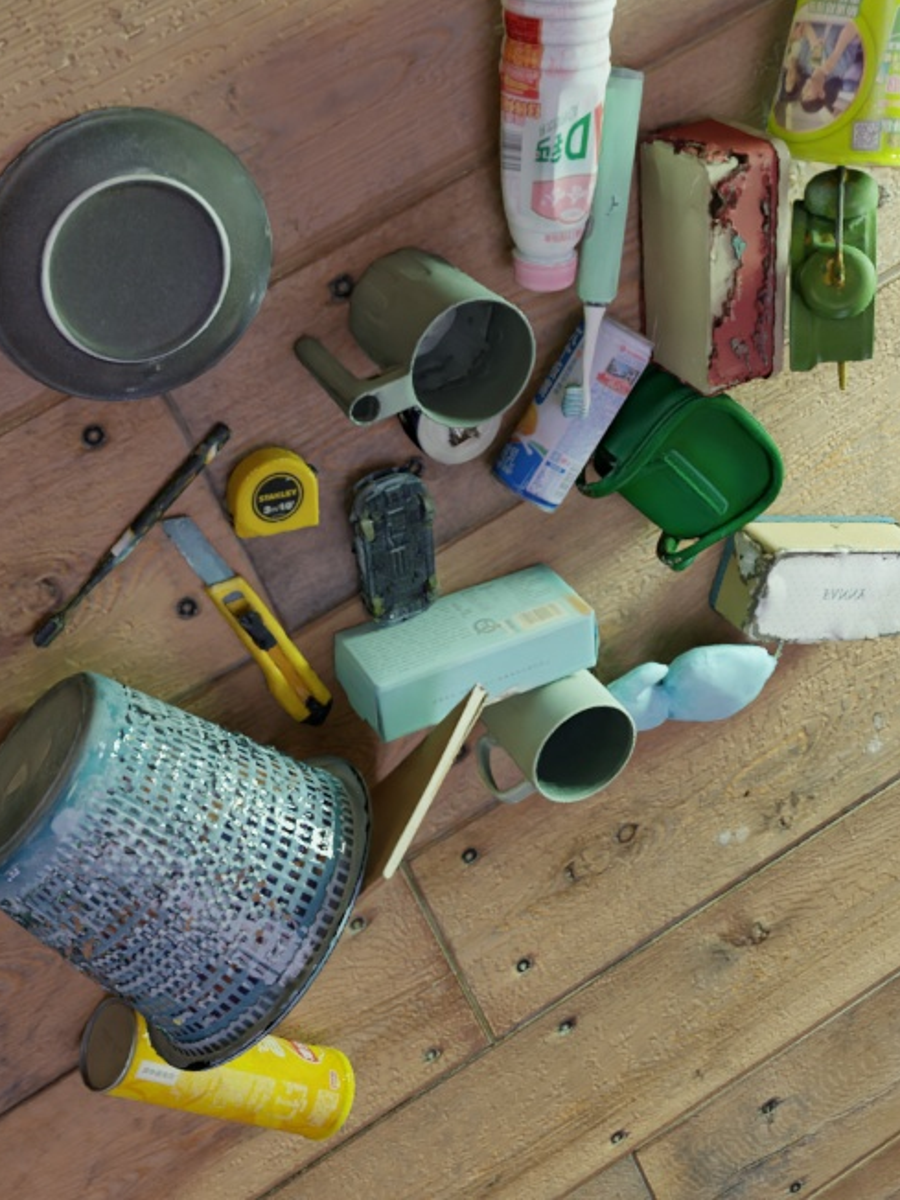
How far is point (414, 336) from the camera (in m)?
0.99
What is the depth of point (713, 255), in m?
1.07
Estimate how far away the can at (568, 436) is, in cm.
114.3
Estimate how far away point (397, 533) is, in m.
1.13
